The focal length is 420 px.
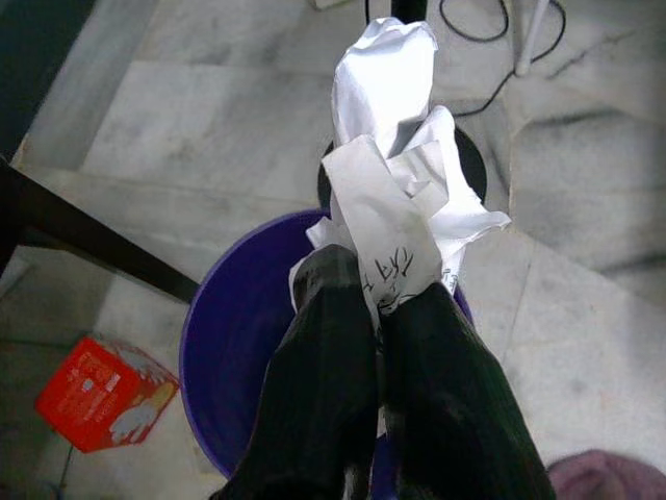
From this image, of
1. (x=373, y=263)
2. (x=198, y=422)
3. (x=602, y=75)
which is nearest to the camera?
(x=373, y=263)

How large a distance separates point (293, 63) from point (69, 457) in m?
0.802

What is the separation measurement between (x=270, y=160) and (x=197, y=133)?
0.538 ft

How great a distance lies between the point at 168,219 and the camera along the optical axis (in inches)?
30.90

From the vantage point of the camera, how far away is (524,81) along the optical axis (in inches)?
31.10

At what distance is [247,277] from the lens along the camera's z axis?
1.475ft

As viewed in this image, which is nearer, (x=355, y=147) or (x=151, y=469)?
(x=355, y=147)

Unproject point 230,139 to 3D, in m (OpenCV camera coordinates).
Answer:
(-0.198, -0.210, 0.821)

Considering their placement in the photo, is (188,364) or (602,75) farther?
(602,75)

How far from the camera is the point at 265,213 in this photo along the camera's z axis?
0.766 meters

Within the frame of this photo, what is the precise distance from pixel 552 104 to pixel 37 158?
3.293ft

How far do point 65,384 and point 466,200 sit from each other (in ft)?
2.139

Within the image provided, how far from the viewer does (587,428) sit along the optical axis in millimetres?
598

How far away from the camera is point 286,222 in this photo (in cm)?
42.4

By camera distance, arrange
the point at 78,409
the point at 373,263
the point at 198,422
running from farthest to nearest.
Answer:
the point at 78,409 > the point at 198,422 > the point at 373,263

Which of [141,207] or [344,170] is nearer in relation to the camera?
[344,170]

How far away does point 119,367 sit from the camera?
0.575m

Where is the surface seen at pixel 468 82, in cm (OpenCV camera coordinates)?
(25.7, -31.2, 80.2)

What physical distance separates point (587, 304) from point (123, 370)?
68.2cm

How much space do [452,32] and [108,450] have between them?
38.13 inches

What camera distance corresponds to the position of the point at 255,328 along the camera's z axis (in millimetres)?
513

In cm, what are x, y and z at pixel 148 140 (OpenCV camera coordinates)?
(-36.6, -21.4, 84.1)

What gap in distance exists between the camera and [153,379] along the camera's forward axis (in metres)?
0.603
